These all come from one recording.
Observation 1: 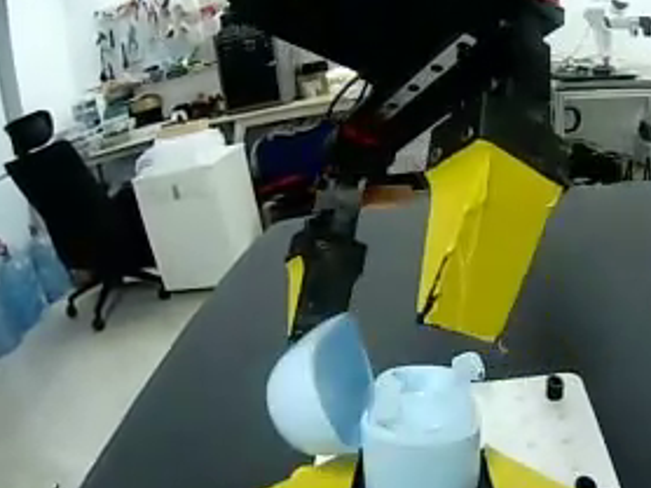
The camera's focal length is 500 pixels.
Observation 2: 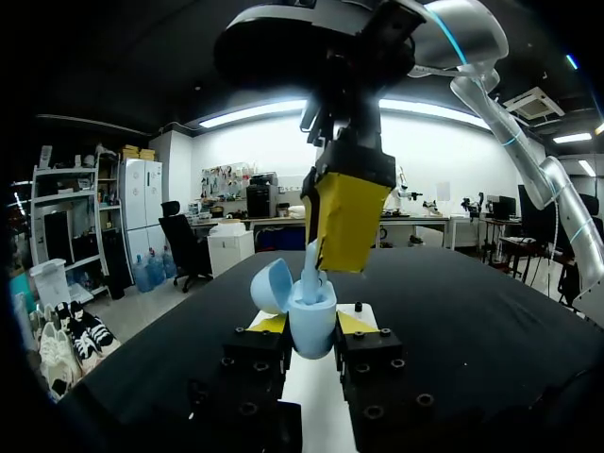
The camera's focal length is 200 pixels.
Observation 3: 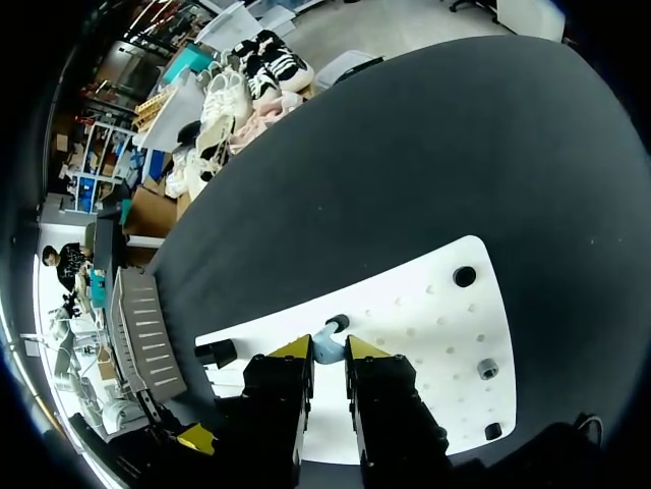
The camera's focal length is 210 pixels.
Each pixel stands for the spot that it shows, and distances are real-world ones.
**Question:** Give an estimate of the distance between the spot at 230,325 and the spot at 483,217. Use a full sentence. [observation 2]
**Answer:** The direct distance between the spot at 230,325 and the spot at 483,217 works out to 3235 mm.

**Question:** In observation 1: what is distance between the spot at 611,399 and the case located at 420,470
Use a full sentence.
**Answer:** The case located at 420,470 lies at a distance from the spot at 611,399 of about 235 mm.

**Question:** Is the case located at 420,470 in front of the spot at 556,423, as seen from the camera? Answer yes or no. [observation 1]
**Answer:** Yes

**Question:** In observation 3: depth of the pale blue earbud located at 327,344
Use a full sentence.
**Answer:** Seen from the camera, the pale blue earbud located at 327,344 lies at a depth of 93 mm.

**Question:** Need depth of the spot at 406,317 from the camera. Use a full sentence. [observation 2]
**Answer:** The camera sees the spot at 406,317 at a depth of 243 mm.

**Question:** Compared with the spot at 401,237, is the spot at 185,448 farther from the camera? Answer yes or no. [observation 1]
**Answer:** No

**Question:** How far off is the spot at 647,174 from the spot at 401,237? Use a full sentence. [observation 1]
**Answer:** The distance from the spot at 401,237 to the spot at 647,174 is 2477 mm.

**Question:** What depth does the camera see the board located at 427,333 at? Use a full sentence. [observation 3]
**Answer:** The camera is separated from the board located at 427,333 by 111 mm.

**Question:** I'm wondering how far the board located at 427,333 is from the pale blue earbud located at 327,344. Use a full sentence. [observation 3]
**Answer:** The straight-line distance between the pale blue earbud located at 327,344 and the board located at 427,333 is 61 mm.

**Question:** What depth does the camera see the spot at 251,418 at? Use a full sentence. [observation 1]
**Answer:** From where the picture was taken, the spot at 251,418 is about 318 mm away.

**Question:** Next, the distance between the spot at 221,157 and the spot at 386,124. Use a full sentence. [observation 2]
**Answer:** The straight-line distance between the spot at 221,157 and the spot at 386,124 is 2935 mm.

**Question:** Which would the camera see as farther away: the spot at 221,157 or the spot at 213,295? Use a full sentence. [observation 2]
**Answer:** Between the spot at 221,157 and the spot at 213,295, the greater distance from the camera belongs to the spot at 221,157.

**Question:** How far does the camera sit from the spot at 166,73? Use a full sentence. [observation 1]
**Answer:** The distance from the camera to the spot at 166,73 is 3127 mm.

